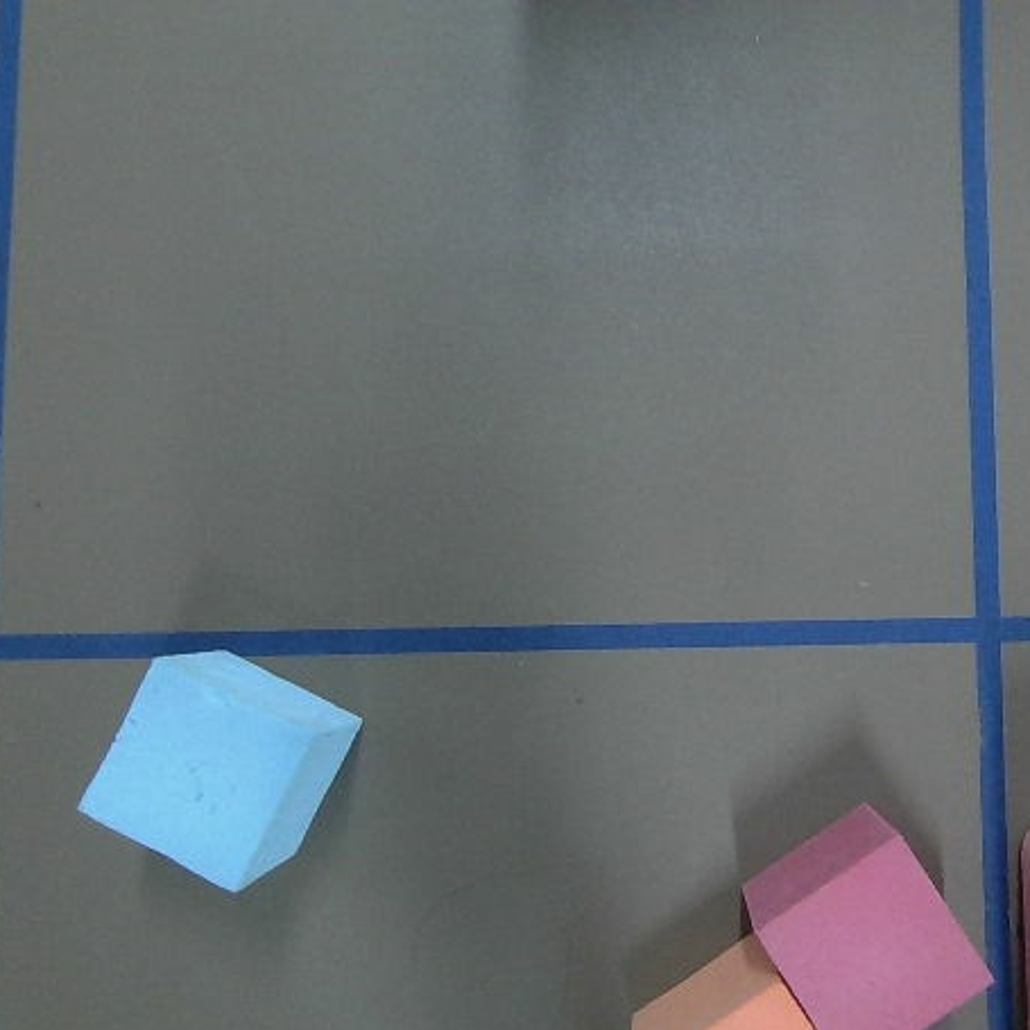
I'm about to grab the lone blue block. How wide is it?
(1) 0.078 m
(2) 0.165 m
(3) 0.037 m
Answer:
1
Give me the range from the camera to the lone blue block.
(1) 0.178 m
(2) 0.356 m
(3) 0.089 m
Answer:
2
